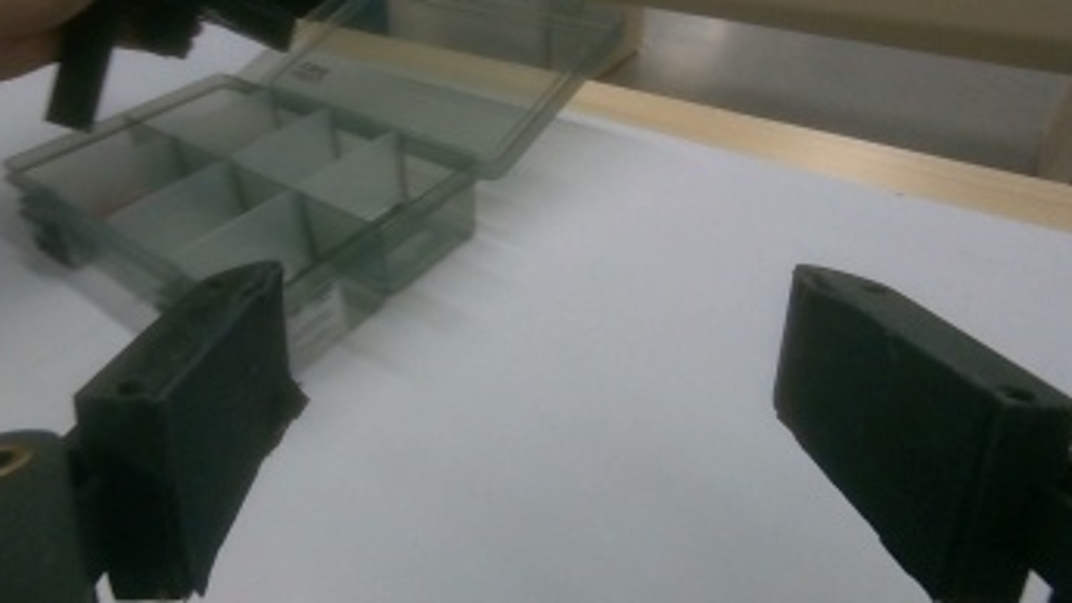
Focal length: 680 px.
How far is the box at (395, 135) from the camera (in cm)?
34.0
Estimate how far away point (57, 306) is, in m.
0.296
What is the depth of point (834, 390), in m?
0.088
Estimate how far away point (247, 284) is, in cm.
8.8
